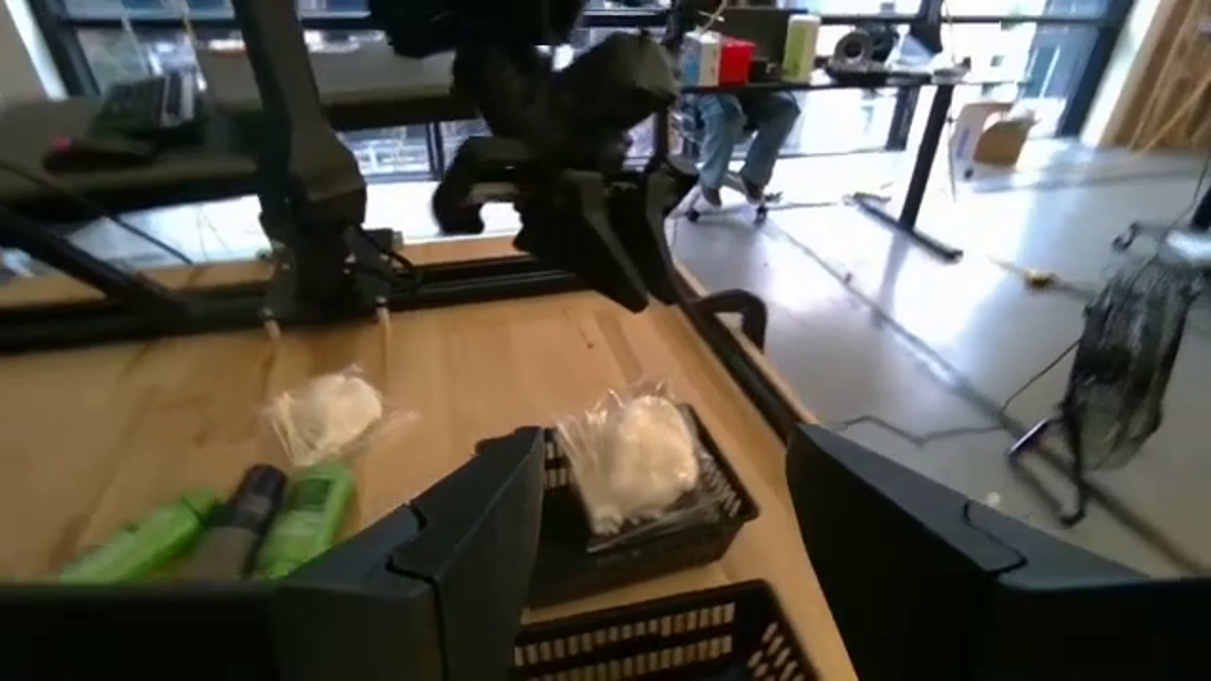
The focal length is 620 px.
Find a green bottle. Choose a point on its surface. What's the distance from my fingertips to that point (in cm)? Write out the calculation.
Where the fingertips would meet: pixel (677, 445), depth ~ 10.9 cm
Green bottle: pixel (154, 540), depth ~ 37.1 cm
Ahead = object depth - fingertip depth = 37.1 - 10.9 = 26.2 cm
Right of the fingertips ~ -29.4 cm
Down from the fingertips ~ 10.3 cm
Distance = sqrt(ahead**2 + right**2 + down**2) = sqrt(26.2**2 + (-29.4)**2 + 10.3**2) = 40.7 cm
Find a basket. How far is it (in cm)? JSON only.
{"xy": [708, 634], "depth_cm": 31.7}
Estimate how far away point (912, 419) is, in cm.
183.4
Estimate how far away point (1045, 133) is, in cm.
428.6
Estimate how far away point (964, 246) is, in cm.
287.0
